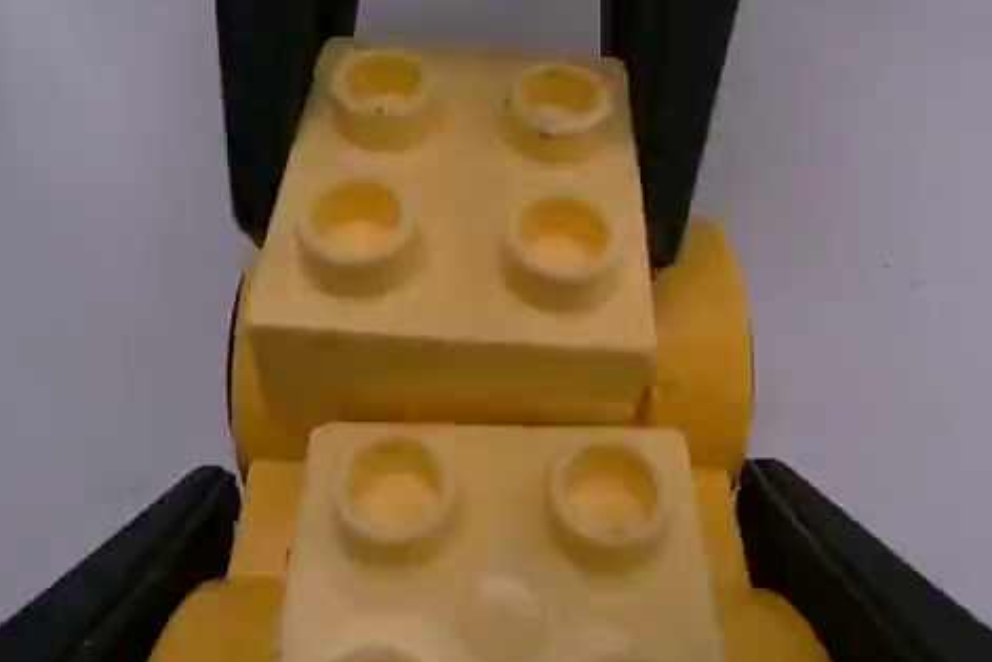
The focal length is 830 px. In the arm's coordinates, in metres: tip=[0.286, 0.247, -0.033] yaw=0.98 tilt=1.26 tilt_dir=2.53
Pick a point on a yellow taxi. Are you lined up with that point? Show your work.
Yellow taxi: pixel (458, 370)
Spot straight below the gripper: (497, 513)
Gap right in the picture ≈ -0.004 m
Gap up in the picture ≈ -0.004 m
Picture right, in the arm's axes = (cos(yaw), sin(yaw)) = (cos(0.98), sin(0.98)) = (0.557, 0.830)
Picture up, in the arm's axes = (-sin(yaw), cos(yaw)) = (-0.830, 0.557)
Move = gap right * picture right + gap up * picture up = -0.004 * (0.557, 0.830) + (-0.004) * (-0.830, 0.557) = (0.001, -0.006) m
Goal = tip + move = (0.286, 0.247) + (0.001, -0.006) = (0.287, 0.241) m
Distance to move = sqrt(0.001^2 + (-0.006)^2) = 0.006 m
Lined up (within 0.02 m)? 0.006 < 0.02, so yes
